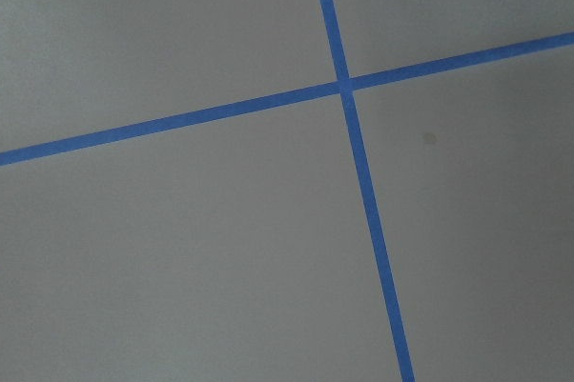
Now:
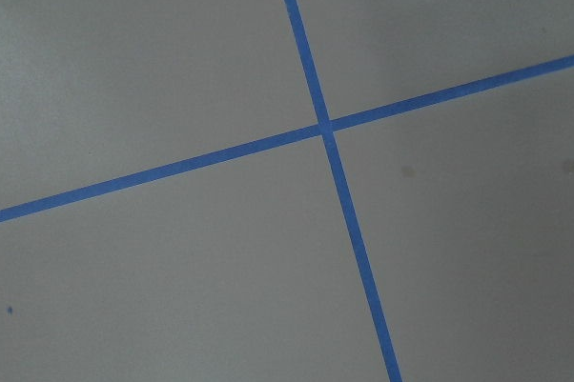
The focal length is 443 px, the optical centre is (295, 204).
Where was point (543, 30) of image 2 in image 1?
out of view
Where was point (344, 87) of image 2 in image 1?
[367, 42]
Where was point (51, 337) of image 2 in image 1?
[35, 297]
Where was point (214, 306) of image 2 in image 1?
[215, 271]
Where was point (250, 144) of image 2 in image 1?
[262, 99]
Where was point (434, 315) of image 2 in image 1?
[447, 292]
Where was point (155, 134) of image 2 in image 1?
[159, 82]
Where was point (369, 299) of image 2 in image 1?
[380, 272]
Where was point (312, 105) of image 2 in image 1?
[331, 60]
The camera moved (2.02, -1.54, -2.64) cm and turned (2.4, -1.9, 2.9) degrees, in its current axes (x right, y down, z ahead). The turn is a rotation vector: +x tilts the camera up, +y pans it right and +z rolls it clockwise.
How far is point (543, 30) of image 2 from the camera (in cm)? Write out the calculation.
Match in image 1: out of view, so can't triangulate
Depth by eye ≈ 38.2 cm
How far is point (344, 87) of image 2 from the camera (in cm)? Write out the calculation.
Match in image 1: (367, 42)
Lens distortion: small
Corrected for the turn = (367, 42) rotated by (-2.4, 1.9, -2.9) degrees = (373, 58)
Parallax in x = 373 - 344 = 29 px
Pixels from centre = 373 - 295 = 78 px
Depth = (focal length · move right - pixels from centre · move ahead) / parallax = (443 · 2.02 - 78 · (-2.64)) / 29 = (894.86 - (-205.92)) / 29 = 1100.78 / 29 = 38.0 cm
